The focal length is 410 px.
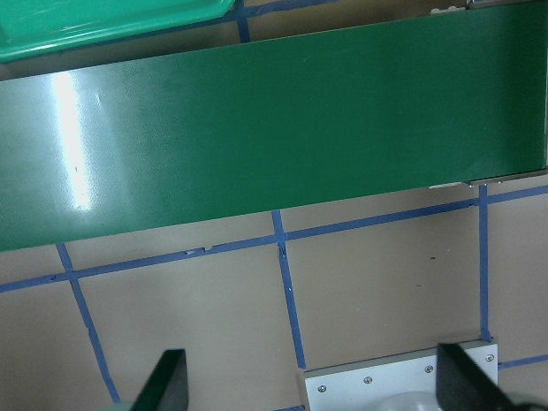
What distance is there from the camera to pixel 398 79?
0.354 m

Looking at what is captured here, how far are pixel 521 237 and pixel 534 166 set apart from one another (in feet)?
0.455

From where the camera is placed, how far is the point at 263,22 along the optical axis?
0.402m

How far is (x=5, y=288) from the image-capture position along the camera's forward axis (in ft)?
1.568

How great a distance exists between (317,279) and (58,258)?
29.9 centimetres

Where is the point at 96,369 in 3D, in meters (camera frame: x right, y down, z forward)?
(-0.223, 0.206, 0.517)

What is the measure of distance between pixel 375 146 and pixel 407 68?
7.1cm

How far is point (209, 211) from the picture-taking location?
38.1 centimetres

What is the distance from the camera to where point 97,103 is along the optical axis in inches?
13.94

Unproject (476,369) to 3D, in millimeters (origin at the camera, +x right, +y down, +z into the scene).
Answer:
(62, 50, 124)

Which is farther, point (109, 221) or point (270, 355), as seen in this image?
point (270, 355)

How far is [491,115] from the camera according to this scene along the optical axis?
14.36 inches

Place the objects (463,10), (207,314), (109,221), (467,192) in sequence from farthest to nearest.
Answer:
(207,314)
(467,192)
(109,221)
(463,10)

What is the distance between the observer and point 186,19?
374 mm

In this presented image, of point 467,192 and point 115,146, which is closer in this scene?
point 115,146

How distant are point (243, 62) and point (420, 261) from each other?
308mm

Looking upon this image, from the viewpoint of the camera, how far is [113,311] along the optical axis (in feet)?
1.616

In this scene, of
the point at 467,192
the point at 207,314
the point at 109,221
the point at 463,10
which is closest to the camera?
the point at 463,10

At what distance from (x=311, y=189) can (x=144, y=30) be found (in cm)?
21.0

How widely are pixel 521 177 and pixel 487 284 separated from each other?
0.176 metres

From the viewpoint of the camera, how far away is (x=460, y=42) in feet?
1.139

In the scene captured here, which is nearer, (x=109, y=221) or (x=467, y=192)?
(x=109, y=221)

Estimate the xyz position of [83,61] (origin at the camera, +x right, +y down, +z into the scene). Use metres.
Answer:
(-0.187, -0.142, 0.406)
